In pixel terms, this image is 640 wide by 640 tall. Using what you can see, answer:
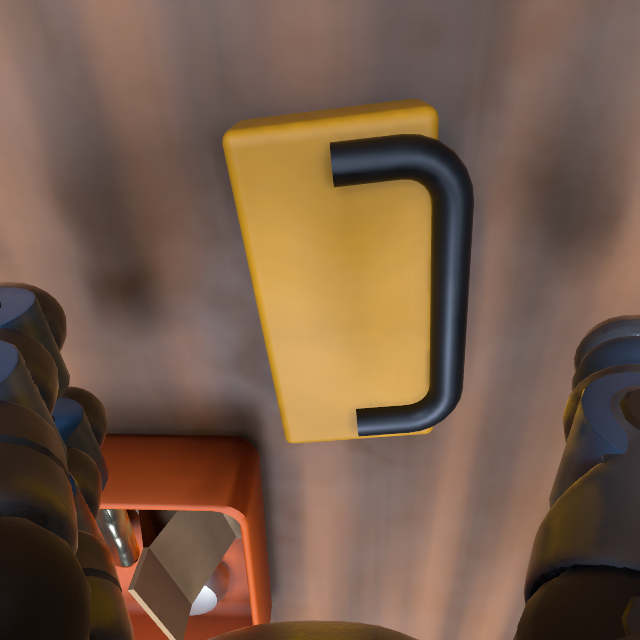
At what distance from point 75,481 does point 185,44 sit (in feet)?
0.340

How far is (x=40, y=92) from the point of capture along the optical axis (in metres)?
0.117

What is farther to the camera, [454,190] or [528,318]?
[528,318]

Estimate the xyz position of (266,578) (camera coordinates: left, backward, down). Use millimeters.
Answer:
(25, -208, 120)

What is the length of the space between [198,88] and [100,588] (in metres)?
0.113

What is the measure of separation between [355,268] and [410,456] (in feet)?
0.328

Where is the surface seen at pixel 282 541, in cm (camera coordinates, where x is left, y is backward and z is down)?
(1.8, -21.5, 10.6)

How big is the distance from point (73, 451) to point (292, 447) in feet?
0.313

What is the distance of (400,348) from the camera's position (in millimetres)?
130

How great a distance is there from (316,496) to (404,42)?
0.562 ft

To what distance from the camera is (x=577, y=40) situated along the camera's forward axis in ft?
0.359

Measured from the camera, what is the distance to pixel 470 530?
208 mm

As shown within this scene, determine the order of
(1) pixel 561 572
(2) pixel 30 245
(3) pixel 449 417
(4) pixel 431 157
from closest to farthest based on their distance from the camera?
1. (1) pixel 561 572
2. (4) pixel 431 157
3. (2) pixel 30 245
4. (3) pixel 449 417

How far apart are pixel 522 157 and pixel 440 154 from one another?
0.129 ft

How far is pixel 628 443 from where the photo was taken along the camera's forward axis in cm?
6.8

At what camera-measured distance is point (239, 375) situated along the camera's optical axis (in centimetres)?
16.4

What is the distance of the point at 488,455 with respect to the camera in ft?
0.600

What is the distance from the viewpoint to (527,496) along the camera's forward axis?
196 mm

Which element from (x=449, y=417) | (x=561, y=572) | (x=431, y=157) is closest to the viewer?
(x=561, y=572)

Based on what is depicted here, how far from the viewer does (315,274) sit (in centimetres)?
11.8

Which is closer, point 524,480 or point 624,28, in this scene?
point 624,28

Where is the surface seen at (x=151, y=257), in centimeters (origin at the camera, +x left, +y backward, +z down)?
(5.3, -14.0, -2.0)

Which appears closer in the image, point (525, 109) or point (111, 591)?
point (111, 591)
